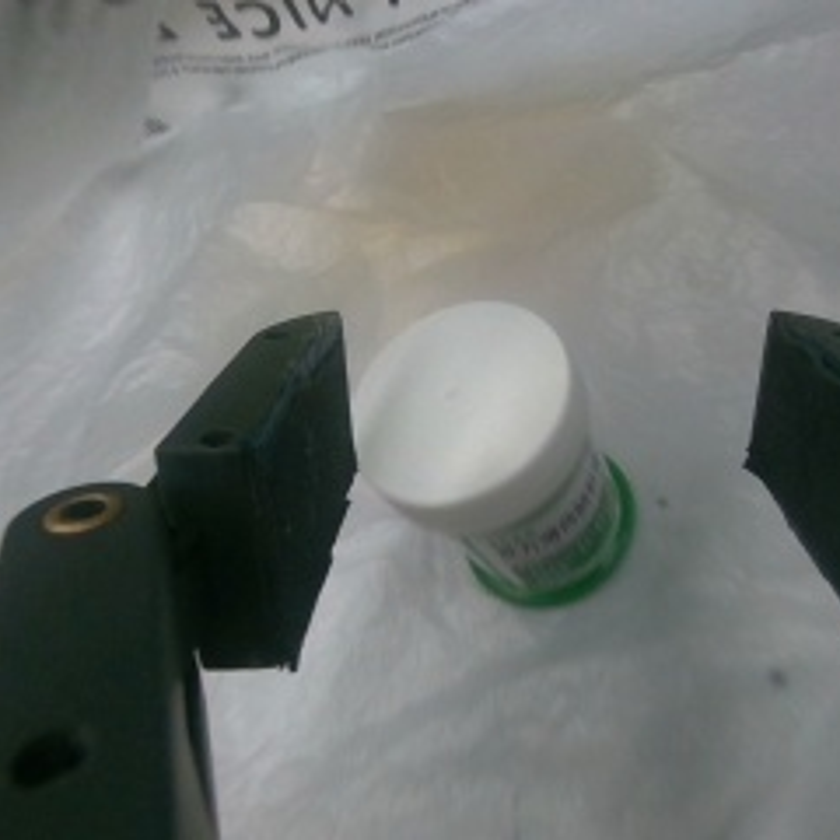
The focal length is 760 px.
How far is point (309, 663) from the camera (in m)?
0.173
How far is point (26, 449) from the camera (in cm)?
24.7
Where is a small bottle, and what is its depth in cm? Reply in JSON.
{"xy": [481, 460], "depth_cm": 11.9}
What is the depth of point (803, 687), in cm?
13.7
